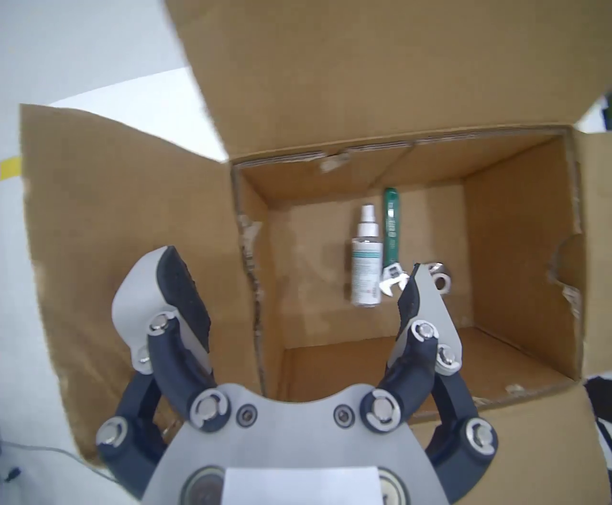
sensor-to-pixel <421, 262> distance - 333 mm
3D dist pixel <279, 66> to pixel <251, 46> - 17 mm
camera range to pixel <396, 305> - 341 mm
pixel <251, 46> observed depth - 112 mm
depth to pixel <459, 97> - 150 mm
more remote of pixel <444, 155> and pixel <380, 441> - Pixel <444, 155>
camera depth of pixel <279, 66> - 122 mm
